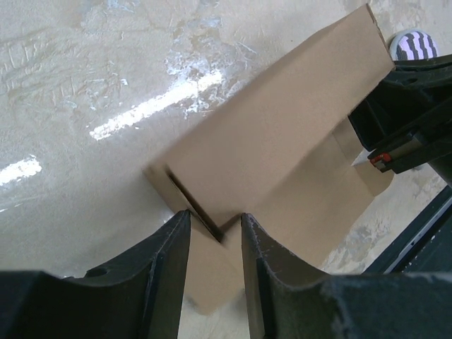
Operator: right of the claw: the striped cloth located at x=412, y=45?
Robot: yes
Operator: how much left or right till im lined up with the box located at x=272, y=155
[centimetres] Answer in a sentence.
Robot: I need to move sideways to line up with the box located at x=272, y=155, and the move is 3.2cm right.
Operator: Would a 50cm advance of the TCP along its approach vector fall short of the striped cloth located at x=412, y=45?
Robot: no
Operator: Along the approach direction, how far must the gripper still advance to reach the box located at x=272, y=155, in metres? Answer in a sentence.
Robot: The along-axis distance from the fingertips to the box located at x=272, y=155 works out to 0.031m.
